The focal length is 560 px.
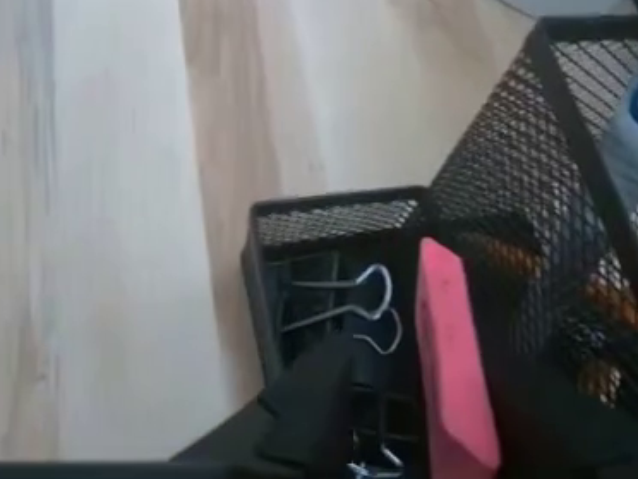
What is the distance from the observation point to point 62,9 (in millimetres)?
208

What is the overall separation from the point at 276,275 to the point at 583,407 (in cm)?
10.3

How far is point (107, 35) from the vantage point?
206 millimetres

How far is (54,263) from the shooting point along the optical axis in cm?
16.9

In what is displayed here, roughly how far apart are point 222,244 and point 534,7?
0.602 ft

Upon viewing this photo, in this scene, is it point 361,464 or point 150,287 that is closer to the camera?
point 361,464

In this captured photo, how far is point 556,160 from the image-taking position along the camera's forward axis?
104mm

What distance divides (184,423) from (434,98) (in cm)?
15.3

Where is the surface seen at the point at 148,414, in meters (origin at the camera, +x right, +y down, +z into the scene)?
(-0.047, 0.049, 0.156)

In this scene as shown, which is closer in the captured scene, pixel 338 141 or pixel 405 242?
pixel 405 242

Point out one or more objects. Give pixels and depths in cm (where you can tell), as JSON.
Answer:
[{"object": "pink eraser", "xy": [453, 369], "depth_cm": 8.7}, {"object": "black mesh organizer", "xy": [585, 215]}]

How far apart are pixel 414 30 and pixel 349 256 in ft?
0.412

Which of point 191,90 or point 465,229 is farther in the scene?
point 191,90

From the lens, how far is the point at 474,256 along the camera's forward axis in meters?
0.139

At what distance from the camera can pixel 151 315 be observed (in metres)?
0.168

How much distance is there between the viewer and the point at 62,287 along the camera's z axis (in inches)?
6.56

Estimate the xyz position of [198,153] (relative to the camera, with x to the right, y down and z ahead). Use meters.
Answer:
(-0.041, -0.029, 0.193)

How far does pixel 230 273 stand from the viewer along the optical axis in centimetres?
17.8
